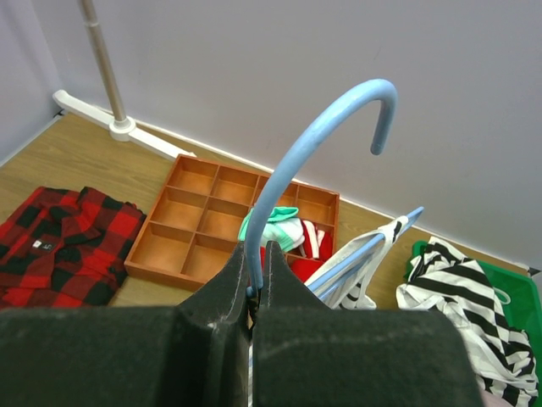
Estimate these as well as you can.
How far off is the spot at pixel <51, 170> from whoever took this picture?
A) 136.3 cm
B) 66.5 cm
B) 66.5 cm
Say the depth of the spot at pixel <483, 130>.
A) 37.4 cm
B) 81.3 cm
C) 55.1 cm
C) 55.1 cm
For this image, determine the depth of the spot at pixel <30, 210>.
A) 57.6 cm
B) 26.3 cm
A) 57.6 cm
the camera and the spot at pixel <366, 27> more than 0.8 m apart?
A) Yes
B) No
B) No
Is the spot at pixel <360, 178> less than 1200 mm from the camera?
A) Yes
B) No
A) Yes
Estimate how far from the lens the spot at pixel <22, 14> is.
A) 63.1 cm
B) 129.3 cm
A) 63.1 cm
